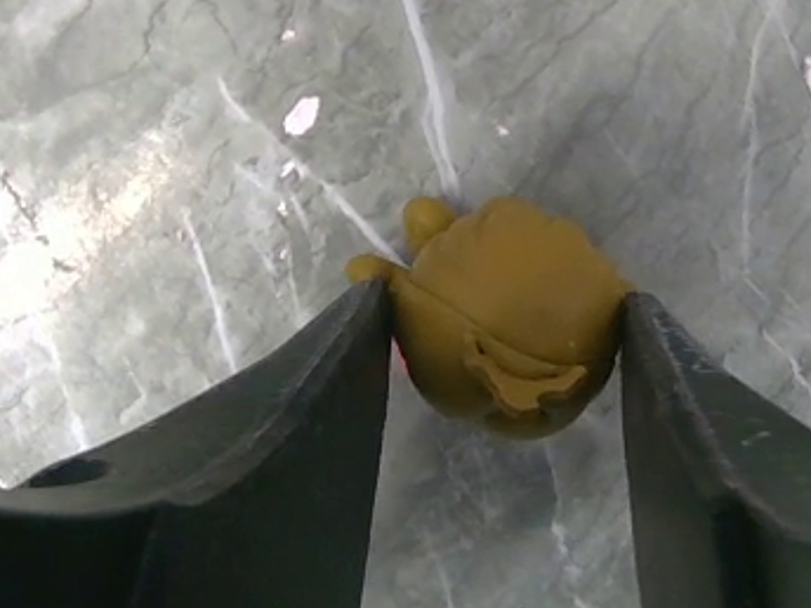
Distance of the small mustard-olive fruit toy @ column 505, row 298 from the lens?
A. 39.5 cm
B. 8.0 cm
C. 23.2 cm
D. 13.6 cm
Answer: D
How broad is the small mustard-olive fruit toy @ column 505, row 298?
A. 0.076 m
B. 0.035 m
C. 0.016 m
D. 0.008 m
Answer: B
